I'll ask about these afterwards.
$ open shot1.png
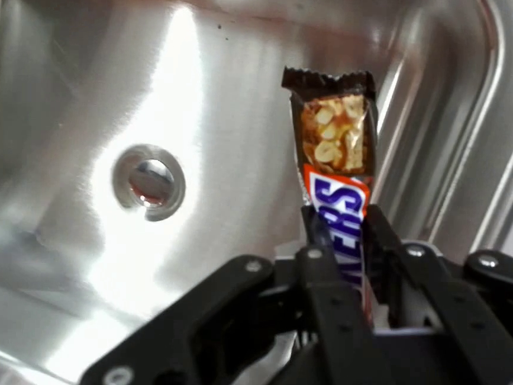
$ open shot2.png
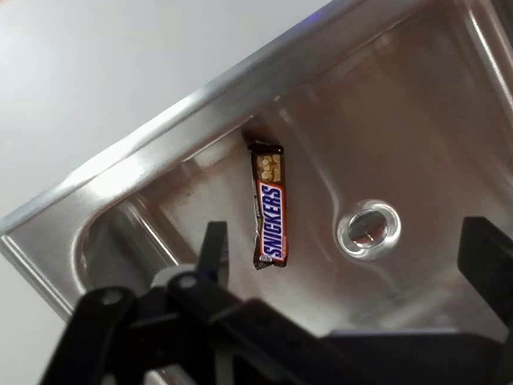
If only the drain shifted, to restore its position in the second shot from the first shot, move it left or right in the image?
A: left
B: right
B
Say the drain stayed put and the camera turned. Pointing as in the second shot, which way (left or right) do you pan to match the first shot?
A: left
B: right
B
